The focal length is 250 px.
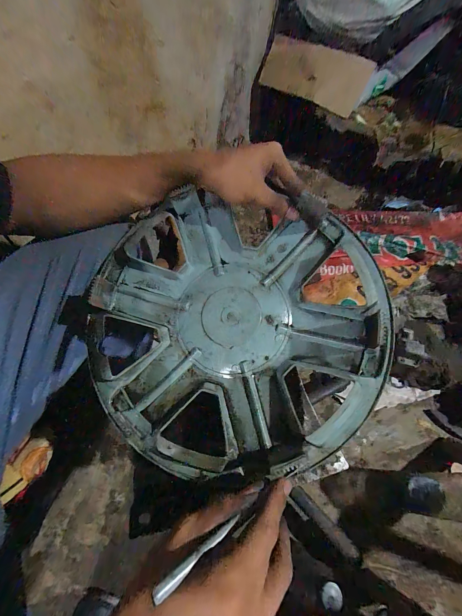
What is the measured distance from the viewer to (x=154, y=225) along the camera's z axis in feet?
1.102

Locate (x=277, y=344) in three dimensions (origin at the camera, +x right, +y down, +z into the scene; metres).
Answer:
(0.056, 0.044, 0.305)

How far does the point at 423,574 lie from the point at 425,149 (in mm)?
1322

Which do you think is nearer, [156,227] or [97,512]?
[156,227]

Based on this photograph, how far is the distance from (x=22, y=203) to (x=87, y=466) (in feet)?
1.992

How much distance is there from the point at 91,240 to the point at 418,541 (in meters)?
0.927

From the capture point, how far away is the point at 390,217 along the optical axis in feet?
3.873

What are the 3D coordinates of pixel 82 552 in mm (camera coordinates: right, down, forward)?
(-318, 524, 538)

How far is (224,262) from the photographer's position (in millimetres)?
341

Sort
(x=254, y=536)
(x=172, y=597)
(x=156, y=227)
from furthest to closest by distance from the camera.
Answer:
(x=156, y=227), (x=254, y=536), (x=172, y=597)

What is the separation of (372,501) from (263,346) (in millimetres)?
596

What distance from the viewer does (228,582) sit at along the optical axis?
0.153 m

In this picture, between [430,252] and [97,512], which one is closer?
[97,512]

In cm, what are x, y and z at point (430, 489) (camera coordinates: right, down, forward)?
(44.2, 40.2, 55.7)

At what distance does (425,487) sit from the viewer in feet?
1.848

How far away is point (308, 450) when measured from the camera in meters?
0.256

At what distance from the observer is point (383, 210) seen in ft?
3.993

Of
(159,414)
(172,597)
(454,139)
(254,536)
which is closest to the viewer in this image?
(172,597)

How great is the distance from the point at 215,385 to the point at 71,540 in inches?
22.75

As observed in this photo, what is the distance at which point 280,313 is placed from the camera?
31.3cm

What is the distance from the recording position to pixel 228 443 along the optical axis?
0.272 m

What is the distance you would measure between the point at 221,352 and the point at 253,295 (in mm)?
84

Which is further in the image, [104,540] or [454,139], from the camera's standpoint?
[454,139]
